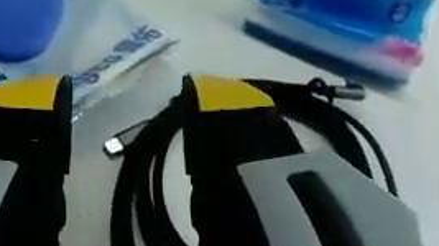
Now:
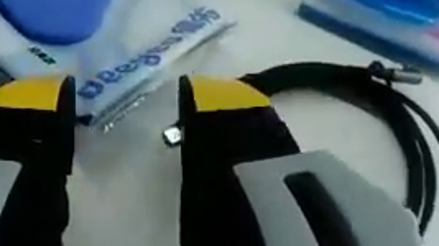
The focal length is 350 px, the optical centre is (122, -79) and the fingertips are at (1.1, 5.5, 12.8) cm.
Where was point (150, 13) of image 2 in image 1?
[96, 32]
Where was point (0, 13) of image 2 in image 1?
out of view
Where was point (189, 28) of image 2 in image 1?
[131, 47]
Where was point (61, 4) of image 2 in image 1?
[14, 22]
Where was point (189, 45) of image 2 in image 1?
[129, 63]
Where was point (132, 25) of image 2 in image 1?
[79, 43]
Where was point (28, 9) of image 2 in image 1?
out of view
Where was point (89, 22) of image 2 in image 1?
[39, 40]
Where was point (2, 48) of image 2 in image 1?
out of view
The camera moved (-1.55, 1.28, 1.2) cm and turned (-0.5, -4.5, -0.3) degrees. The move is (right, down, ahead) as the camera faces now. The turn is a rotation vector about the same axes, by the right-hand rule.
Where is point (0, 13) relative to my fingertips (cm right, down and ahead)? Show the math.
In image 1: out of view, so can't triangulate
Estimated depth ≈ 18.2 cm
Right of the camera ≈ -6.8 cm
Down from the camera ≈ 5.2 cm
From the fingertips = (right, down, depth) - fingertips = (-6.8, 5.2, 18.2) - (1.1, 5.5, 12.8) = (-7.9, -0.3, 5.4) cm
Is that point where the fingertips would close? no
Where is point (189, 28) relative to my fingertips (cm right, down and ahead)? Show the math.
In image 1: (131, 47)
Lens distortion: too large to triangulate
Estimated depth ≈ 17.0 cm
Right of the camera ≈ 3.4 cm
Down from the camera ≈ 5.5 cm
From the fingertips = (right, down, depth) - fingertips = (3.4, 5.5, 17.0) - (1.1, 5.5, 12.8) = (2.3, 0.0, 4.2) cm
Is that point where the fingertips would close? no
